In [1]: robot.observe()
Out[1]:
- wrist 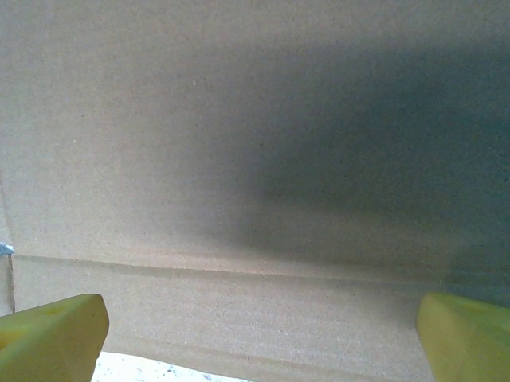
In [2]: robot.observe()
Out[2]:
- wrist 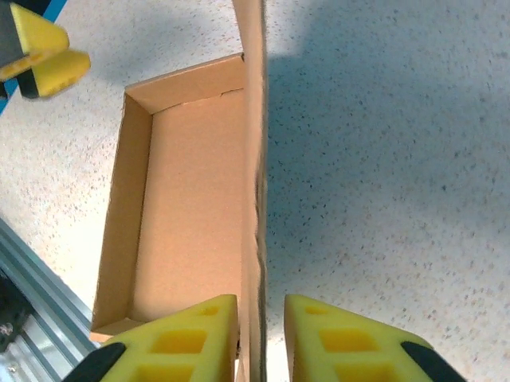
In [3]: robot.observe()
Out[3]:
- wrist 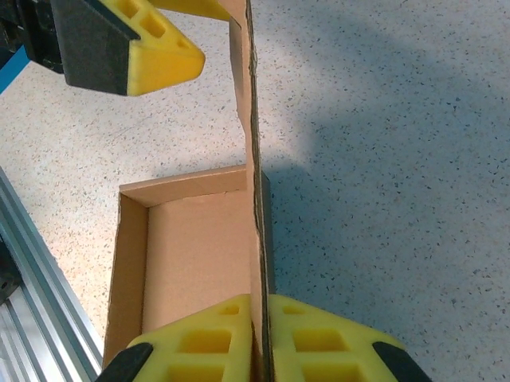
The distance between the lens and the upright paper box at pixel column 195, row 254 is 0.344 meters.
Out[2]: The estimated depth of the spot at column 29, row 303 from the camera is 0.418 meters.
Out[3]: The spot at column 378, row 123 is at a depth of 0.323 meters.
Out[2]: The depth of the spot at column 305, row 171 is 0.311 meters.
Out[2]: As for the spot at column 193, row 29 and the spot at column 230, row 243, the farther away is the spot at column 193, row 29.
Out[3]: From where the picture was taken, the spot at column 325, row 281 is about 0.297 meters away.
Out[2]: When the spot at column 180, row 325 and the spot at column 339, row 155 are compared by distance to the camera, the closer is the spot at column 180, row 325.
